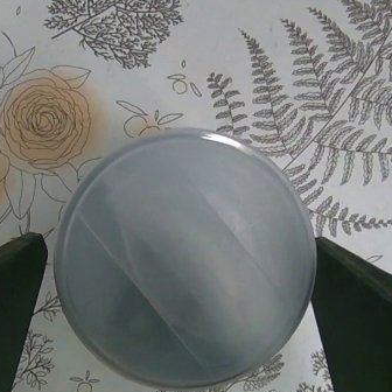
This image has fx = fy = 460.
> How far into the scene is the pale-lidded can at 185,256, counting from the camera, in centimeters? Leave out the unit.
11.6
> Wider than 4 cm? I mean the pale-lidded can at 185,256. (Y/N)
Y.
